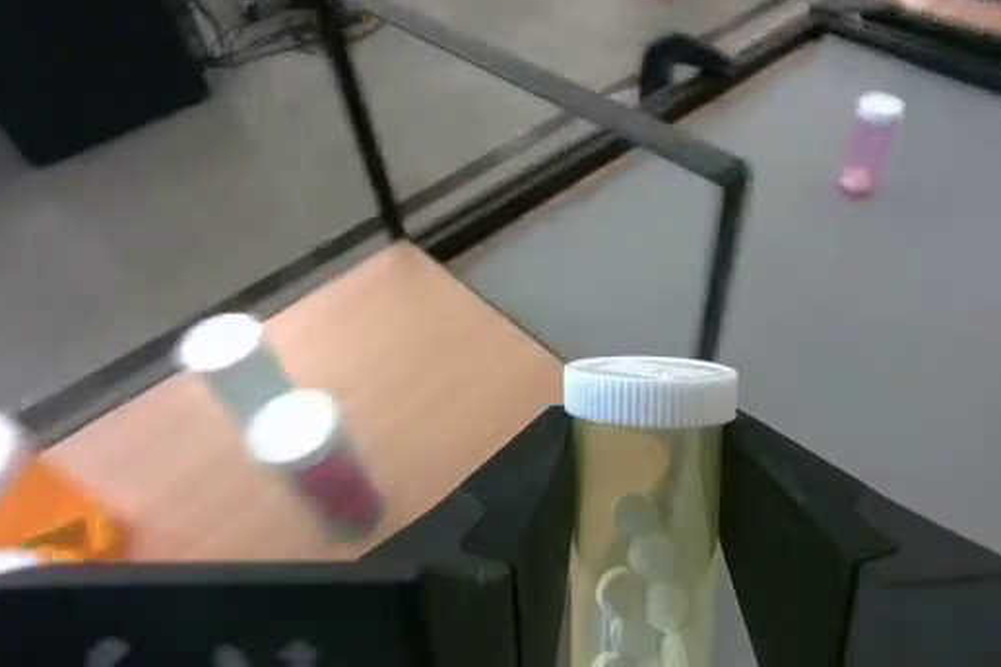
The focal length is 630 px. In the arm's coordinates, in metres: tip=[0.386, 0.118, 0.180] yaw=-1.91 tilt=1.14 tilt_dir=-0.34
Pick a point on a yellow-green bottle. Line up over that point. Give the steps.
Yellow-green bottle: at (646, 503)
Where the gripper would land: (643, 434)
Error right in the picture ≈ -0.002 m
Error up in the picture ≈ -0.018 m
Picture right, in the arm's axes = (cos(yaw), sin(yaw)) = (cos(-1.91), sin(-1.91)) = (-0.333, -0.943)
Picture up, in the arm's axes = (-sin(yaw), cos(yaw)) = (0.943, -0.333)
Move = error right × picture right + error up × picture up = -0.002 × (-0.333, -0.943) + (-0.018) × (0.943, -0.333) = (-0.016, 0.008) m
Goal = tip + move = (0.386, 0.118) + (-0.016, 0.008) = (0.370, 0.126) m
Length of the move = √((-0.016)² + 0.008²) = 0.018 m
Already lined up (within 0.02 m)? 0.018 < 0.02, so yes
